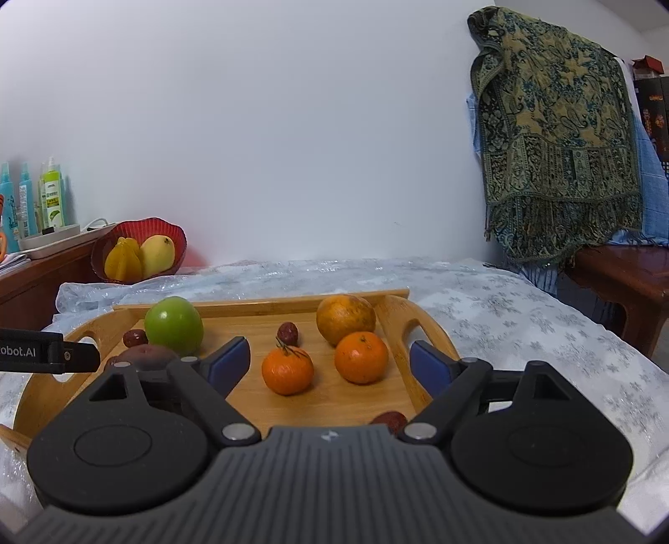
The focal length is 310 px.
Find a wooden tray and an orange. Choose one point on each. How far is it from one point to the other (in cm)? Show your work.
Wooden tray: at (333, 401), depth ≈ 21.6 cm
Orange: at (361, 355), depth ≈ 22.5 cm
Difference in the image plane ≈ 3.9 cm
Depth difference = 22.5 − 21.6 = 0.9 cm
Total distance = √(difference in the image plane² + depth difference²) = √(3.9² + 0.9²) = 4.0 cm
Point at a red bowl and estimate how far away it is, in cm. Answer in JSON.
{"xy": [142, 229], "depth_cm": 62.8}
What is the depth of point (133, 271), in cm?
49.8
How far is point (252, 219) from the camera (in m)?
0.707
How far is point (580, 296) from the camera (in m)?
0.526
